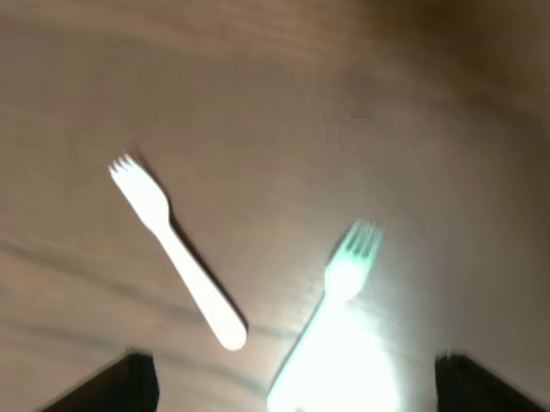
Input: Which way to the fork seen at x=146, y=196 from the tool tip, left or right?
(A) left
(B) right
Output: A
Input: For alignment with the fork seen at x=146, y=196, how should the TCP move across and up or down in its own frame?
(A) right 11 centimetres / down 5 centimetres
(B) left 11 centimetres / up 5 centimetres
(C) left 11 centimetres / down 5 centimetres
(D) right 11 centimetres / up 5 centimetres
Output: C
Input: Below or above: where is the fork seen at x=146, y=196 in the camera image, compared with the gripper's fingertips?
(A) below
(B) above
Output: B
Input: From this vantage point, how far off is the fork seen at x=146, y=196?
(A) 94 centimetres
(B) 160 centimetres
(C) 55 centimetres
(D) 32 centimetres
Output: D
